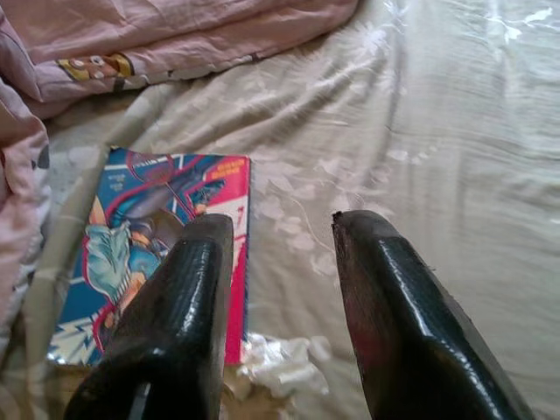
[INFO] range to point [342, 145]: 43.1 centimeters.
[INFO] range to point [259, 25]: 49.5 centimeters.
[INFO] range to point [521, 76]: 52.9 centimeters.
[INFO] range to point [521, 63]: 54.7 centimeters.
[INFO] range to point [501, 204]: 40.1 centimeters.
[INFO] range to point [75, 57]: 41.4 centimeters.
